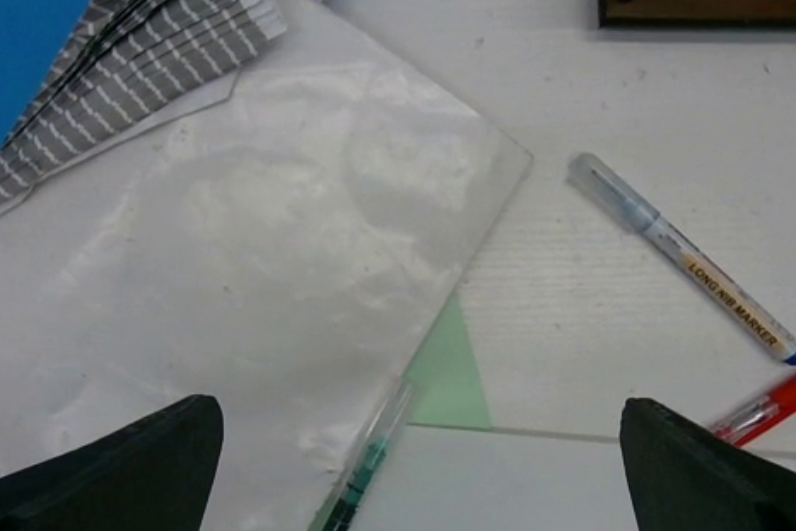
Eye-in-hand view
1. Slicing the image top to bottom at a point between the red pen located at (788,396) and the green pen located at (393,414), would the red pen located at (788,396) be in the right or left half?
Right.
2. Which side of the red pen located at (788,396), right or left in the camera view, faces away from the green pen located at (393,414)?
Right.
